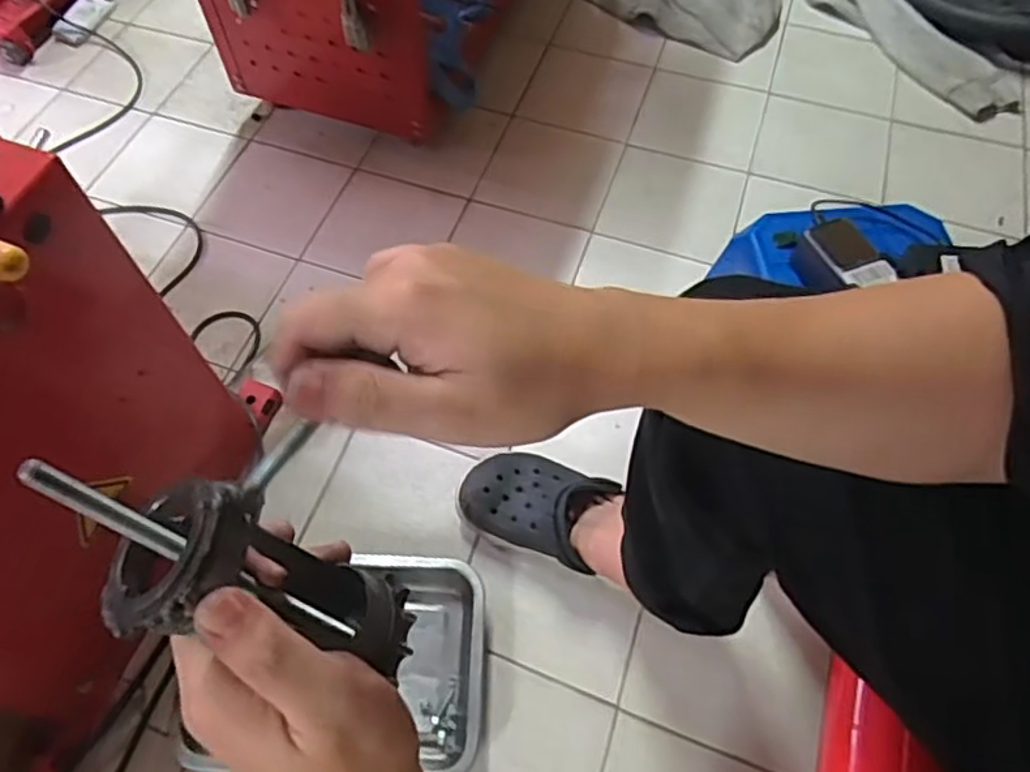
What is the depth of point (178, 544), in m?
0.256
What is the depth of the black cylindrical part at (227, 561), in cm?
26.8
